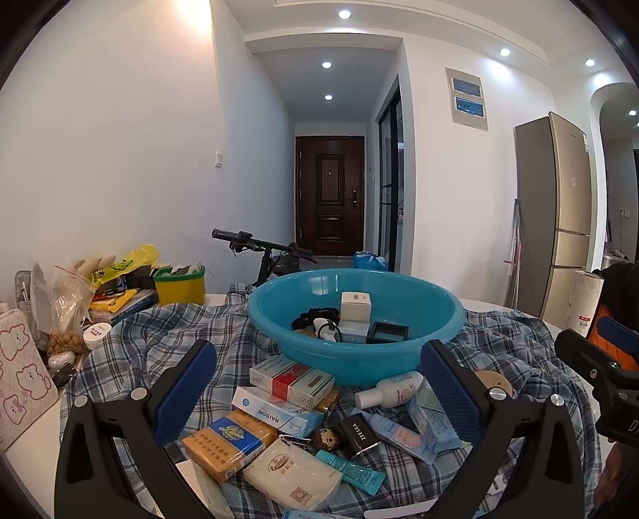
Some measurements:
Tell me the distance between point <318, 78> and the bicycle handlebar at <260, 241>. Answer in a sentence. -> Point <318, 78> and the bicycle handlebar at <260, 241> are 2392 millimetres apart.
distance camera the plaid cloth at <191, 327>
Answer in a sentence. -> The estimated depth of the plaid cloth at <191, 327> from the camera is 458 millimetres.
what is distance between the plaid cloth at <191, 327> and the tissue pack at <291, 475>
Answer in a sentence. -> The distance of the plaid cloth at <191, 327> from the tissue pack at <291, 475> is about 393 millimetres.
Work out which of the bicycle handlebar at <260, 241> and the blue plastic basin at <419, 307> is closer to the camera. Answer in a sentence. -> In the comparison between the bicycle handlebar at <260, 241> and the blue plastic basin at <419, 307>, the closer to the camera is the blue plastic basin.
Let me know the depth of point <211, 81>. Answer in a sentence. -> Point <211, 81> has a depth from the camera of 1006 millimetres.
Judge whether the white bottle at <389, 391> lies more than 100 millimetres away from the camera. -> yes
Identify whichever of the tissue pack at <291, 475> and the yellow tub at <179, 286> lies farther from the camera. Answer in a sentence. -> Between the yellow tub at <179, 286> and the tissue pack at <291, 475>, the one that lies farther from the camera is the yellow tub.
Estimate how far from the lens point <397, 426> is. Answer in a sentence. -> The estimated depth of point <397, 426> from the camera is 219 millimetres.
